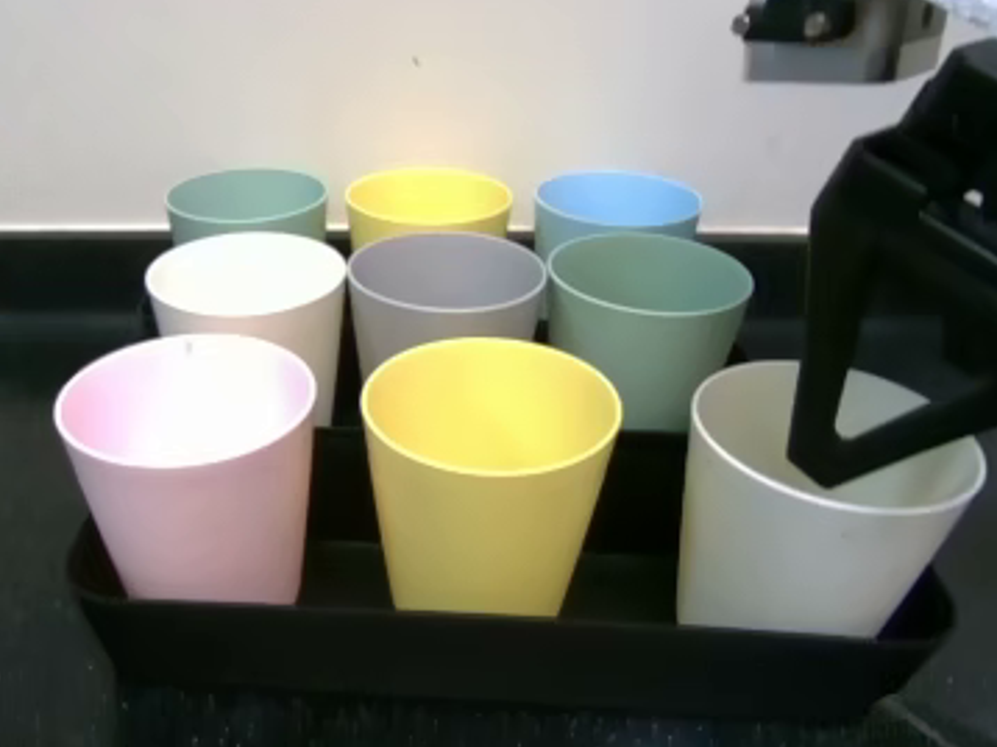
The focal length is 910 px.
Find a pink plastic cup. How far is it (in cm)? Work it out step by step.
Pixel: (182, 413)
Edge pixels: (179, 597), (187, 335)
Apparent span = √((187 - 179)² + (597 - 335)²) = 262 px
Actual span ≈ 8.8 cm
Distance from the camera = focal length · actual span / apparent span = 910 · 8.8 / 262 = 30.6 cm
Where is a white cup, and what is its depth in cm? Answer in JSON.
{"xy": [806, 556], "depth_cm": 24.3}
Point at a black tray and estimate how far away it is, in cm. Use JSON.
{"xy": [608, 656], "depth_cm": 26.8}
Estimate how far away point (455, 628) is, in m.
0.264
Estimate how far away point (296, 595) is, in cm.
31.7
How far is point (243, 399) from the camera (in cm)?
30.9
